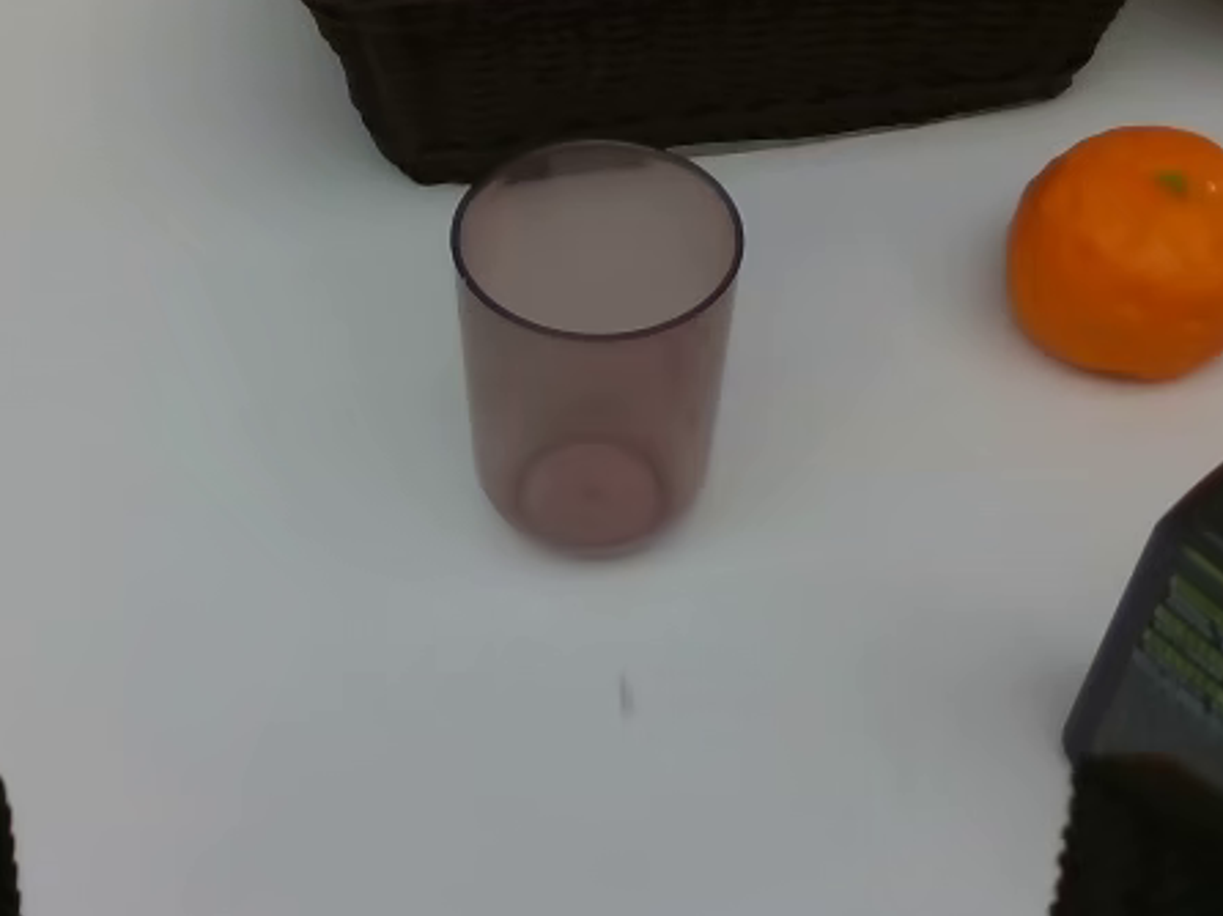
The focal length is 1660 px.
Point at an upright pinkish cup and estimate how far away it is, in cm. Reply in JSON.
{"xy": [599, 360], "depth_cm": 38.1}
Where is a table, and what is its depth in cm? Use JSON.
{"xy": [12, 431], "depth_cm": 49.4}
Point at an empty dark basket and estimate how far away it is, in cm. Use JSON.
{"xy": [749, 17], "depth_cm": 50.5}
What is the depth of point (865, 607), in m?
0.45
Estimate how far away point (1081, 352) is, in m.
0.48
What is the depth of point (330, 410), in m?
0.50
